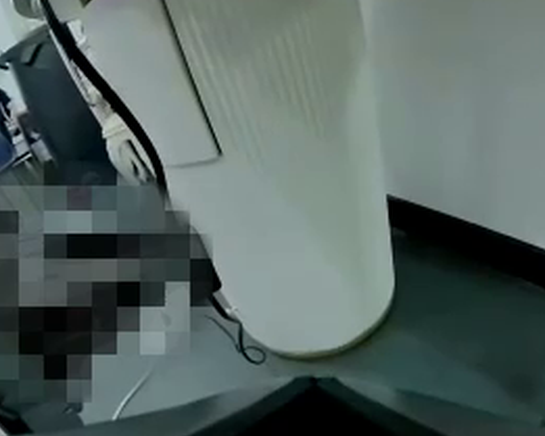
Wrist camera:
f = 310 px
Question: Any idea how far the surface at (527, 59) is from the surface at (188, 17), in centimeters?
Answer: around 51.7 centimeters

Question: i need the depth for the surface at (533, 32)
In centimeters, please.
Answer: around 36.3 centimeters

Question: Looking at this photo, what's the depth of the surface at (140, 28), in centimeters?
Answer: around 30.3 centimeters

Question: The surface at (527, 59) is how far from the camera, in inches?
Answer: around 15.5 inches

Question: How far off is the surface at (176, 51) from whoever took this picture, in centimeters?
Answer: around 31.3 centimeters

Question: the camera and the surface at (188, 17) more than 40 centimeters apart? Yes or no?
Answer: no

